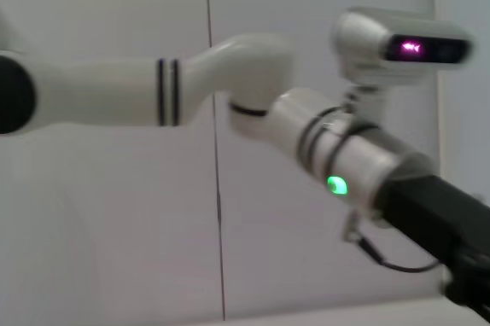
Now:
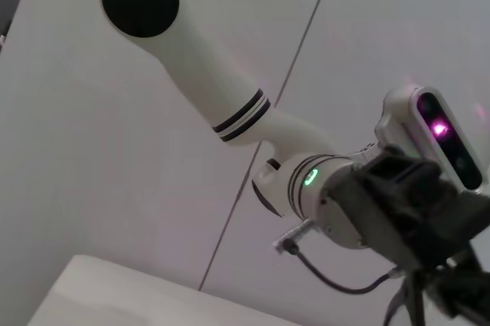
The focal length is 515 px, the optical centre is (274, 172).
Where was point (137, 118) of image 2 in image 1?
[87, 189]
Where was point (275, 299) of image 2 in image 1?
[297, 295]
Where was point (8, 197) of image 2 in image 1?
[3, 317]
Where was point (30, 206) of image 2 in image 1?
[27, 316]
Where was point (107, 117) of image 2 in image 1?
[59, 201]
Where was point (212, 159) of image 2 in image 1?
[177, 193]
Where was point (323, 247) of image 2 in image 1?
[320, 226]
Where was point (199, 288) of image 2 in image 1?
[223, 318]
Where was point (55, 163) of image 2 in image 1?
[31, 266]
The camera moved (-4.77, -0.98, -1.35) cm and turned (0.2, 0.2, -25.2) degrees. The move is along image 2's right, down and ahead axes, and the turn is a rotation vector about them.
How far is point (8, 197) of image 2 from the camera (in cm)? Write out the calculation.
Same point in image 1: (3, 317)
Lens distortion: small
Without the rotation = (3, 317) rotated by (-0.2, -0.2, 25.2) degrees = (-36, 189)
Shift in x = -36 - 8 = -44 px
Pixels from centre = -36 - 274 = -310 px
Depth = (focal length · move right - pixels from centre · move ahead) / shift = (515 · (-4.77) - (-310) · (-1.35)) / (-44) = (-2456.55 - 418.5) / (-44) = -2875.05 / (-44) = 65.3 cm
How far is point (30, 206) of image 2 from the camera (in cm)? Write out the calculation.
Same point in image 1: (27, 316)
Lens distortion: small
Without the rotation = (27, 316) rotated by (-0.2, -0.2, 25.2) degrees = (-14, 199)
Shift in x = -14 - 30 = -44 px
Pixels from centre = -14 - 274 = -288 px
Depth = (focal length · move right - pixels from centre · move ahead) / shift = (515 · (-4.77) - (-288) · (-1.35)) / (-44) = (-2456.55 - 388.8) / (-44) = -2845.35 / (-44) = 64.7 cm
